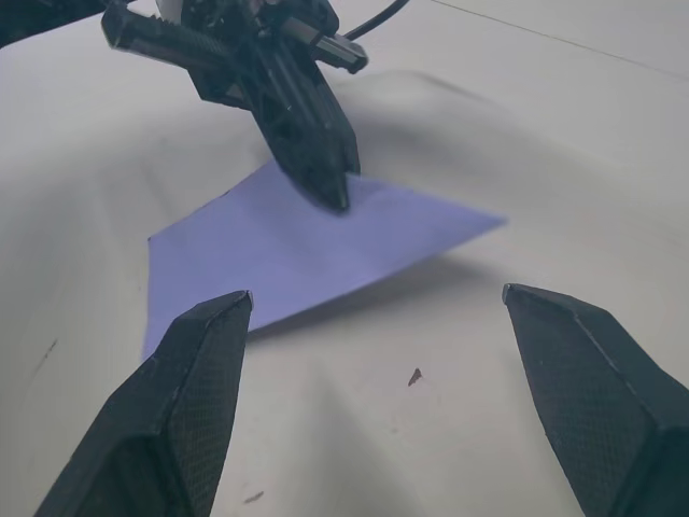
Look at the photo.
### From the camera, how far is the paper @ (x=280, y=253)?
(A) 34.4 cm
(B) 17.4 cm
B

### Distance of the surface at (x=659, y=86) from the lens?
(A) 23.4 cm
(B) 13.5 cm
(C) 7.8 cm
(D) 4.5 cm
A

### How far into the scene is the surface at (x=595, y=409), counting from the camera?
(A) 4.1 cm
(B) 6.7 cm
B

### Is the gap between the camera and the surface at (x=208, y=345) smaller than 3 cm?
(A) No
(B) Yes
A

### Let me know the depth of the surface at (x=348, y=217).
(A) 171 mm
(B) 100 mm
A

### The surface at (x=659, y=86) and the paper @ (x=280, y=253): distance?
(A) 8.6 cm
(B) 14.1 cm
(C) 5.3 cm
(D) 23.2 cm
D

